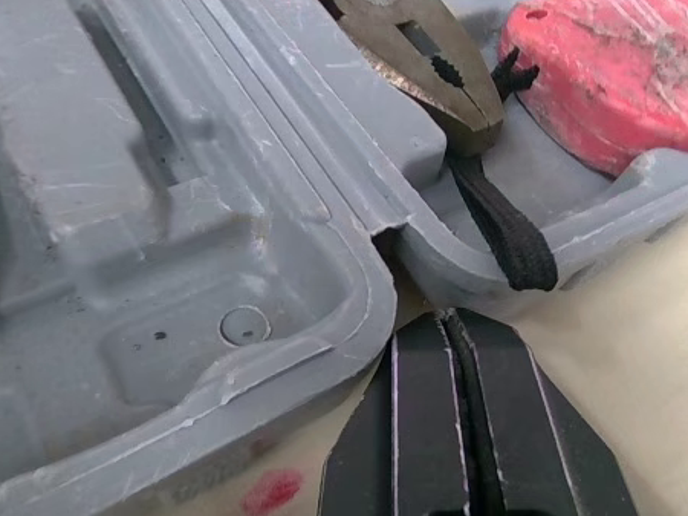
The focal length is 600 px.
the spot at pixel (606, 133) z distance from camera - 12.3 cm
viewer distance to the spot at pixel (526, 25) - 13.7 cm
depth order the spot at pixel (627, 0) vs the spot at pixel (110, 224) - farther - the spot at pixel (627, 0)
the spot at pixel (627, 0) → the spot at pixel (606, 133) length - 4.6 cm
